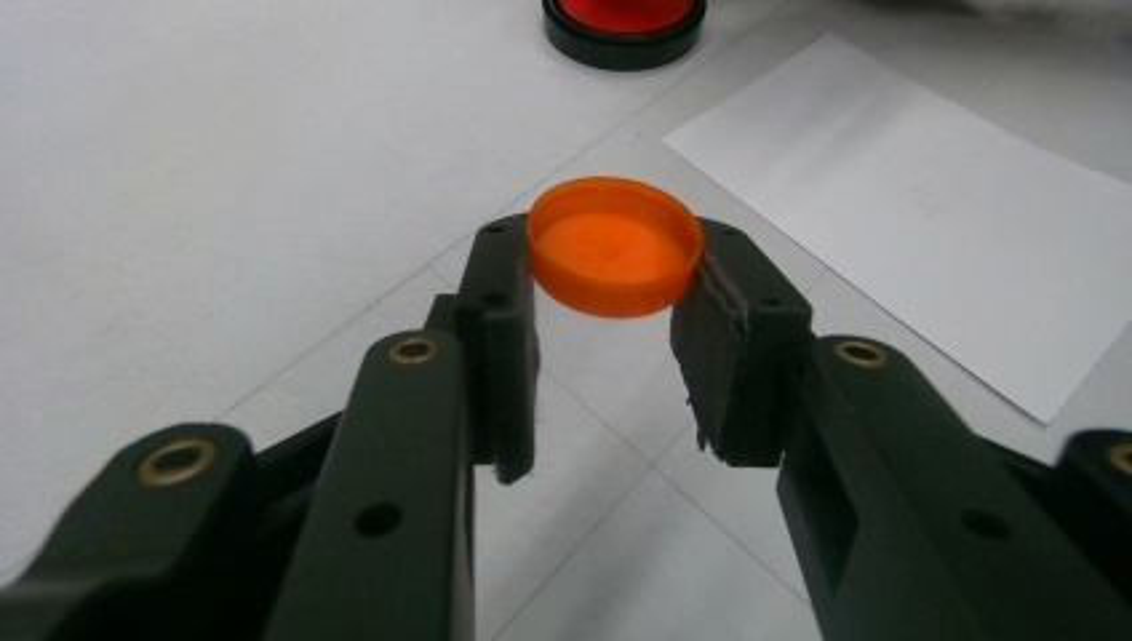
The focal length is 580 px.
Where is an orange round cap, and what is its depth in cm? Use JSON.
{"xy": [615, 244], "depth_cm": 10.5}
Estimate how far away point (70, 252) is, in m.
0.18
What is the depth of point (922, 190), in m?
0.20
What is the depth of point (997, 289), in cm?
18.1
